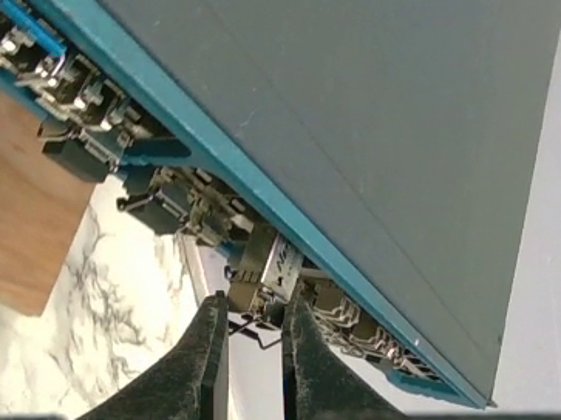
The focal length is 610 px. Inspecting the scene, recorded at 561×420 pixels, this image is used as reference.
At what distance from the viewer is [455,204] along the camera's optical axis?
222 millimetres

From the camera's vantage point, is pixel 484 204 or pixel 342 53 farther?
pixel 484 204

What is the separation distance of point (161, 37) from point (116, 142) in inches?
1.16

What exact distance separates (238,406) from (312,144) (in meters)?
0.509

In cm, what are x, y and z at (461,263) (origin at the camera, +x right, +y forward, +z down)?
(7.1, 23.5, 2.1)

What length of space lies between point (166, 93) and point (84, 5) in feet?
0.062

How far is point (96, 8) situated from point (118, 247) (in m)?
0.413

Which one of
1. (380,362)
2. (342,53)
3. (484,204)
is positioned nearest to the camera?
(342,53)

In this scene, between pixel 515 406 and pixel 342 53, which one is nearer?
pixel 342 53

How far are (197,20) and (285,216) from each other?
0.150 feet

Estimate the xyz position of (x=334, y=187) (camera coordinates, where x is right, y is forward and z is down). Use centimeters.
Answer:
(1.3, 14.6, -0.5)

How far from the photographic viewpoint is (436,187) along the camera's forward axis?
205 mm

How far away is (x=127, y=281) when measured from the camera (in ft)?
1.598

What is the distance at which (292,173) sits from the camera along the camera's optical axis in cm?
13.0

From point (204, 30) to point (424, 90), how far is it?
0.104 m

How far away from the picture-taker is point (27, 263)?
1.303 feet

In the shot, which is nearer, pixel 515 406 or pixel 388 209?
pixel 388 209

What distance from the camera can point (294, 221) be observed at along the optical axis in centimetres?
13.3

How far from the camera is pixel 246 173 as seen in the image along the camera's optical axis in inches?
4.64

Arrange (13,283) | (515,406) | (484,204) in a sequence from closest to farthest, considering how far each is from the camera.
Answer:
(484,204) → (13,283) → (515,406)

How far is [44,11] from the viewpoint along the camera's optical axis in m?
0.084

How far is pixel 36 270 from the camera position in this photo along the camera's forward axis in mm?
402

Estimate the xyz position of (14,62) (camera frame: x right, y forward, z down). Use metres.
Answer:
(-0.039, 0.091, -0.022)
